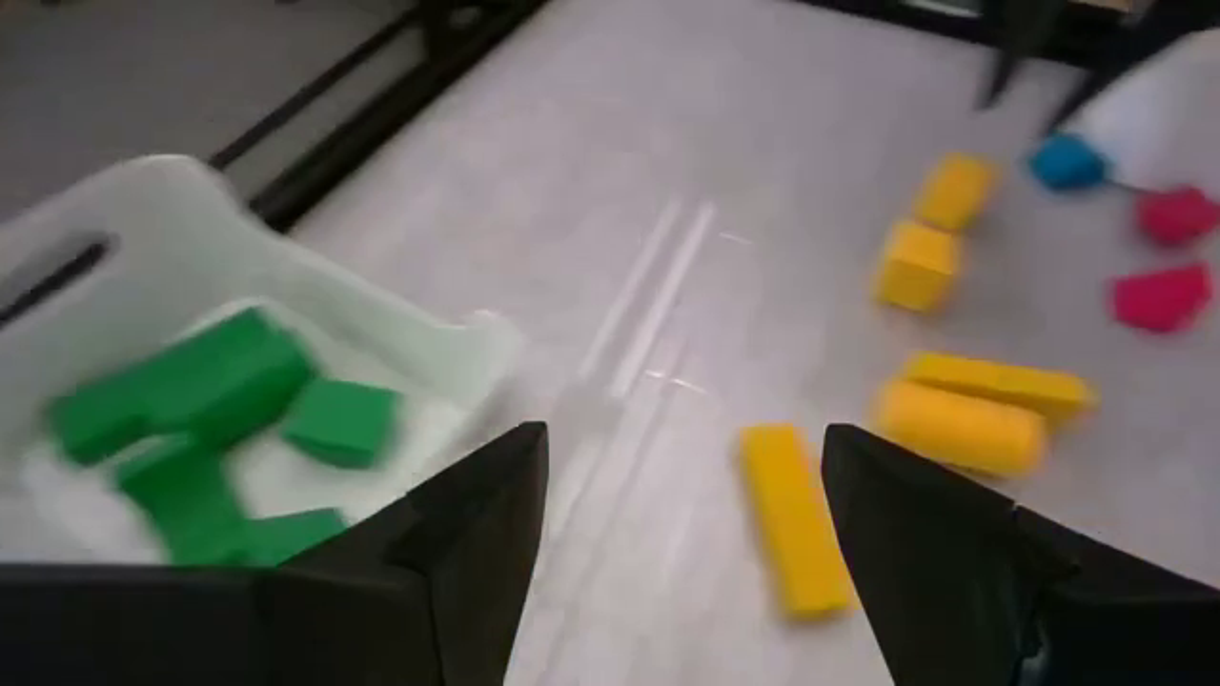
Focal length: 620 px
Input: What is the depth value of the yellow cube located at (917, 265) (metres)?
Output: about 0.303 metres
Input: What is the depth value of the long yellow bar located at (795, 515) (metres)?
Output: about 0.241 metres
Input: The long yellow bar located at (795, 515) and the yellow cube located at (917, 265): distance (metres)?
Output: about 0.146 metres
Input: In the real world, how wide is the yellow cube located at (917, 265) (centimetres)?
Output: about 3.6 centimetres
